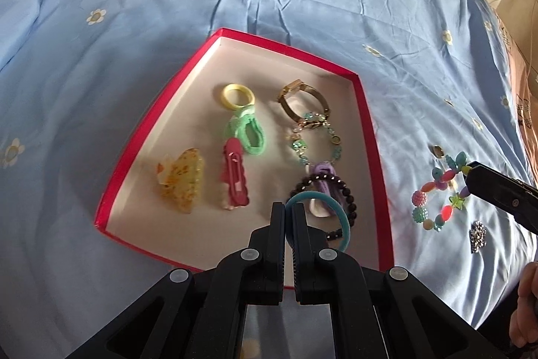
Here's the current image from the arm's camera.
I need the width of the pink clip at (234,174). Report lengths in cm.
1.8
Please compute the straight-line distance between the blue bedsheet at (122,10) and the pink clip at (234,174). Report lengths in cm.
42.2
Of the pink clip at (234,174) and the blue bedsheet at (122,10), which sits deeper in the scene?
blue bedsheet
